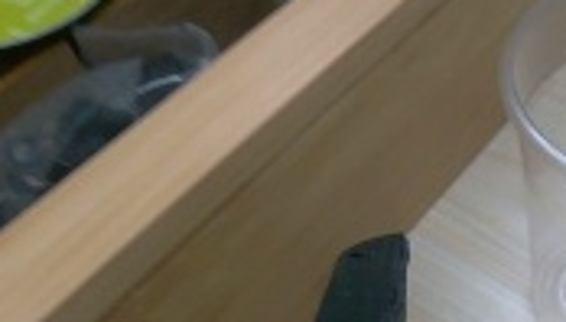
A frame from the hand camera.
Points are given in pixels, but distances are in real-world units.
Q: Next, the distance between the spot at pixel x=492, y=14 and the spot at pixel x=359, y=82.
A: 63 mm
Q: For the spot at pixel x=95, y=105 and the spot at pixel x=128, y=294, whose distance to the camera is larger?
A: the spot at pixel x=95, y=105
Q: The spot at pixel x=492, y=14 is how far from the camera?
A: 215 mm
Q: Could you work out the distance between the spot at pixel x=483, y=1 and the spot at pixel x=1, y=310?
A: 148 mm
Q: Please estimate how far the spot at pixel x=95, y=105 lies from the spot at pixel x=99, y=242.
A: 50 mm
